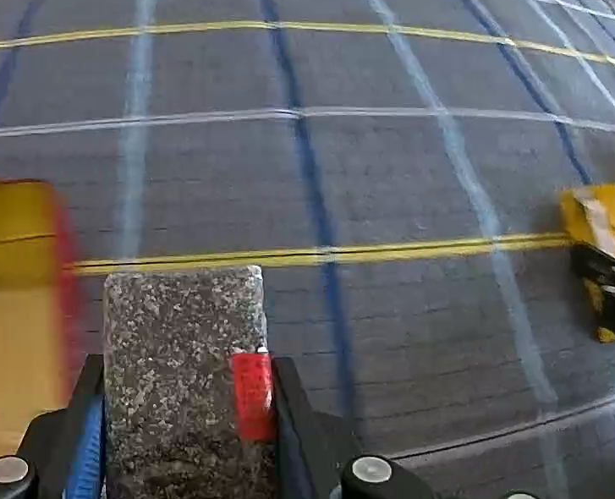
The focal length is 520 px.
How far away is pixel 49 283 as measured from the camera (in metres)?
0.238

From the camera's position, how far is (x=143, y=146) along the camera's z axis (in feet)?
0.974

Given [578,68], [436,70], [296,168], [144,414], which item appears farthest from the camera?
[578,68]

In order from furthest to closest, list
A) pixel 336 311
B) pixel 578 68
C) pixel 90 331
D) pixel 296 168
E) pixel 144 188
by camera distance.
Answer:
pixel 578 68 > pixel 296 168 > pixel 144 188 > pixel 336 311 > pixel 90 331

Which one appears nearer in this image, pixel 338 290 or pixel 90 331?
pixel 90 331

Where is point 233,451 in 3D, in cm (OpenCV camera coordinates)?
(-1.3, 4.0, 9.7)

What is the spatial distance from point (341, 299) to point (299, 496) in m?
0.179

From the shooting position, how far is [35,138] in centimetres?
29.1

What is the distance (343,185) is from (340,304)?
7.8 centimetres

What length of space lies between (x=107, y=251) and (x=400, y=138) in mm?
196

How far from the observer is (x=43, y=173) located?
276 mm

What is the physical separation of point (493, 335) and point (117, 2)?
0.387m

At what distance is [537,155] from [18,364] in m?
0.351

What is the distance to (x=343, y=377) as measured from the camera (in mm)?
234

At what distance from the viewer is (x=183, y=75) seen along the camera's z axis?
1.116ft

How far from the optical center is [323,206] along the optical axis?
28.9cm

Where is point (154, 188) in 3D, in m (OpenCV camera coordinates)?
(-0.085, -0.034, 0.280)

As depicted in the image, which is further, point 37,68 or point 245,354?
point 37,68

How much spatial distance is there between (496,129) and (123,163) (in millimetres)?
257

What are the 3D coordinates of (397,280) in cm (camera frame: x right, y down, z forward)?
(4.7, 1.6, 26.9)

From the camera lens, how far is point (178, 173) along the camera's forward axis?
289mm

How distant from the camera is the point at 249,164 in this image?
0.983ft

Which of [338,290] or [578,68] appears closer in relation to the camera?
[338,290]
